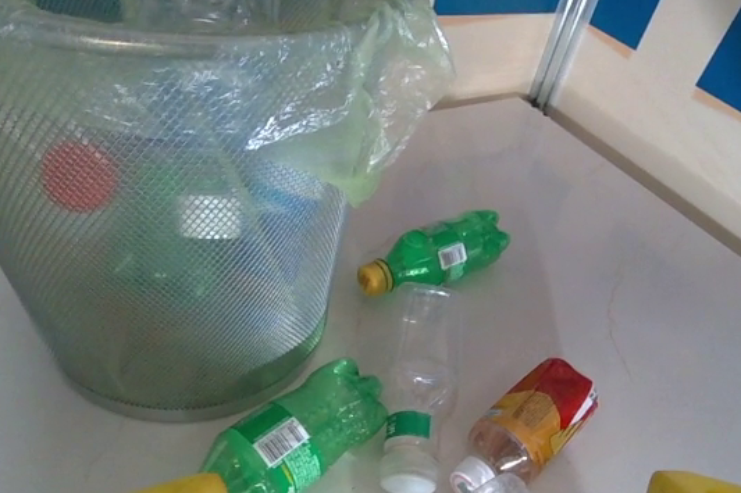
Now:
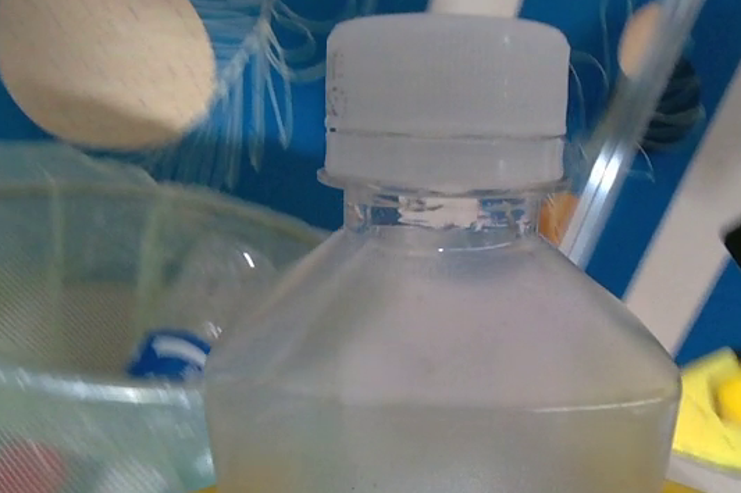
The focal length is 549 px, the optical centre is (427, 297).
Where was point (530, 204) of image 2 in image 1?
moved
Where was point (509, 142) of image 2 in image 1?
moved
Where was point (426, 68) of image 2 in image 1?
moved
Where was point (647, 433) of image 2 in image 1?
moved
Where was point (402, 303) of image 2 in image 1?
moved
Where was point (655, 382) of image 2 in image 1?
moved
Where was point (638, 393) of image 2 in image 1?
moved
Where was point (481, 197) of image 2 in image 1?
moved
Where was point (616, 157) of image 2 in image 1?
out of view
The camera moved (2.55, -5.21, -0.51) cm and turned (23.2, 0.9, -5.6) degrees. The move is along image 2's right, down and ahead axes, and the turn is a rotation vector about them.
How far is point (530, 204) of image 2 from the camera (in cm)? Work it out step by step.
Same point in image 1: it moved, so can't triangulate
Depth ≈ 7.7 cm
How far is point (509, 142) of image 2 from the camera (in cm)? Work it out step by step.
Same point in image 1: it moved, so can't triangulate
Depth ≈ 7.1 cm
